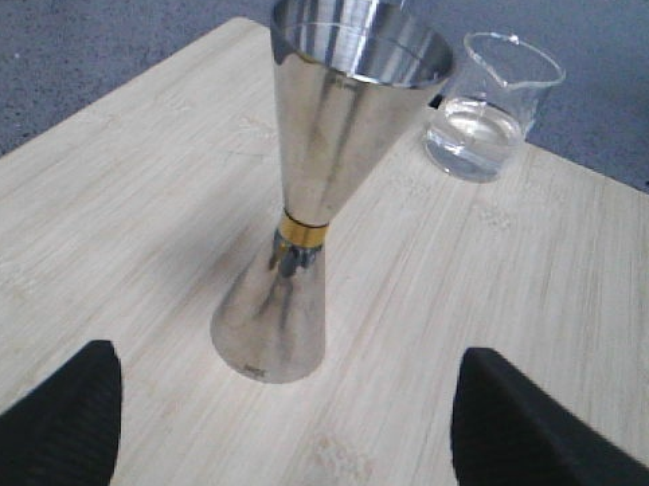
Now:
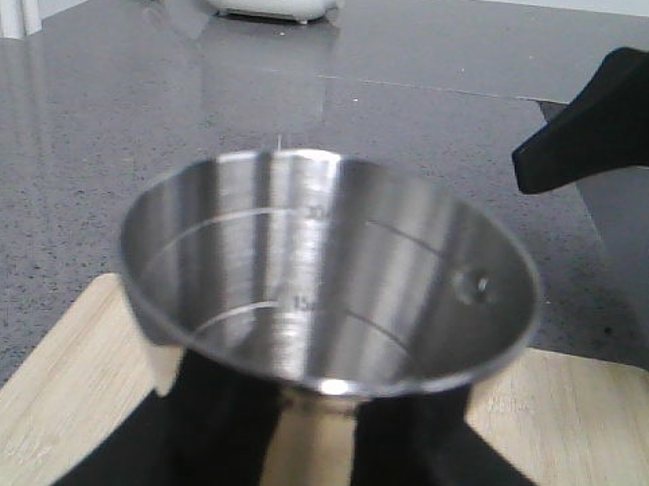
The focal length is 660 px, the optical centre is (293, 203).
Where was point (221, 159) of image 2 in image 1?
moved
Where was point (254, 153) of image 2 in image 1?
moved
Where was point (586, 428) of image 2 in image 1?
[601, 221]
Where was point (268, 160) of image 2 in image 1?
moved
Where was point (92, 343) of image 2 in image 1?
[226, 57]
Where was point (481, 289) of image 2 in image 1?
moved
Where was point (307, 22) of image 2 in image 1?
out of view
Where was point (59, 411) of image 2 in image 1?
[198, 90]
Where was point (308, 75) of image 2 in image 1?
out of view
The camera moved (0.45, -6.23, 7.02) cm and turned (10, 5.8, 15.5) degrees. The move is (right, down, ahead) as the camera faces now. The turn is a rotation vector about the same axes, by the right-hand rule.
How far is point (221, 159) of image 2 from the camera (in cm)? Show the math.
Same point in image 1: it moved, so can't triangulate
Depth by eye ≈ 9.2 cm
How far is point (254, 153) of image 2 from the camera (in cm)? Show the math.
Same point in image 1: it moved, so can't triangulate
Depth by eye ≈ 9.6 cm
